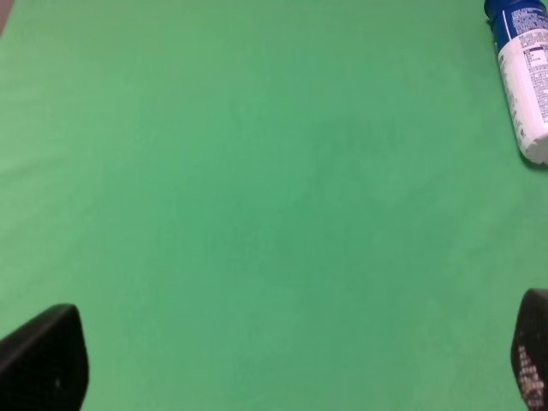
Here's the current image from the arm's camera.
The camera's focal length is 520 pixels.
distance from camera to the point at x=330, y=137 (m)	0.429
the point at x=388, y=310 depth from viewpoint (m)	0.356
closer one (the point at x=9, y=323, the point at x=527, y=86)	point at x=9, y=323
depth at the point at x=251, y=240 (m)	0.378
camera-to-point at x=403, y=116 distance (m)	0.442
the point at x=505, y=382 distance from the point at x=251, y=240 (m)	0.284
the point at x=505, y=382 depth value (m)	0.101
